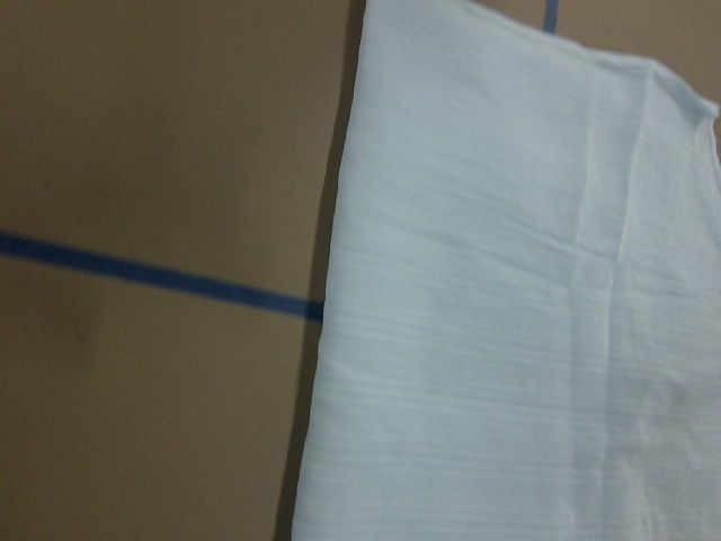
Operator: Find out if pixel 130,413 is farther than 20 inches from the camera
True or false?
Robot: False
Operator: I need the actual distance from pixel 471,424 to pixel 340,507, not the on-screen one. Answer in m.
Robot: 0.086
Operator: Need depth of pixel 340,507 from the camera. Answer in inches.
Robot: 10.3
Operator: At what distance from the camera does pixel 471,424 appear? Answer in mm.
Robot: 295
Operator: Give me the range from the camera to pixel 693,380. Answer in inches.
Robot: 14.3
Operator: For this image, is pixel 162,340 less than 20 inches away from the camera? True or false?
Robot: True
